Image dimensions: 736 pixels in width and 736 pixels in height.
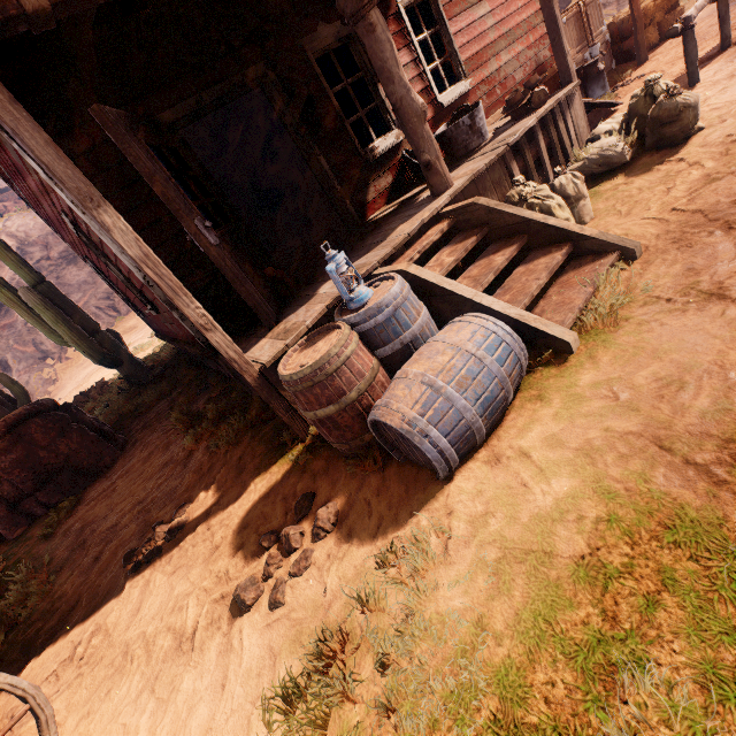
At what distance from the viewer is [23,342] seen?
81.0 feet

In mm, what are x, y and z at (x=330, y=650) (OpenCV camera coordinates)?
(-180, 1357, 1769)

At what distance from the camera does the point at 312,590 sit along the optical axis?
218cm

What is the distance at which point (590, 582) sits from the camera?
4.73 ft

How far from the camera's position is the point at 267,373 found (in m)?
3.22

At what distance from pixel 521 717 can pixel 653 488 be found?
3.40 feet

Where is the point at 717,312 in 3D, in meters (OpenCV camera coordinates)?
(2.09, -0.33, 2.20)

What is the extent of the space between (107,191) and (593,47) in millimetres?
11306

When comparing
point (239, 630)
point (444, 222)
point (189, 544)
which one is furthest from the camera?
point (444, 222)

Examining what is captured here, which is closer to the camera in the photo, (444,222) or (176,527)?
(176,527)

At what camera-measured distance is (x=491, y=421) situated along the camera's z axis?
2279 mm

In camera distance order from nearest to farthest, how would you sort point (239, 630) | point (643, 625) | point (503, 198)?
point (643, 625) < point (239, 630) < point (503, 198)

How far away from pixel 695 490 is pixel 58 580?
19.2ft

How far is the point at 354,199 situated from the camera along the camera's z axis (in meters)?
5.64

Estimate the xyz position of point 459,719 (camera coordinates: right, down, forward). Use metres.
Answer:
(0.32, 1.22, 1.28)

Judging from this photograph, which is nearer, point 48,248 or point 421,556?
point 421,556

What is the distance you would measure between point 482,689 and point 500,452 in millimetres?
1158

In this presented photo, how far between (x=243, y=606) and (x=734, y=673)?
233cm

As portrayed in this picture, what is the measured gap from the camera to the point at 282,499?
3.02 metres

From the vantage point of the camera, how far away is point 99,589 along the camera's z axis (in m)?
3.49

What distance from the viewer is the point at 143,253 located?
2652 mm

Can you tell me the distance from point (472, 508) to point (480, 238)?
2.70 metres

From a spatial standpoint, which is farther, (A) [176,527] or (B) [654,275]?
(A) [176,527]
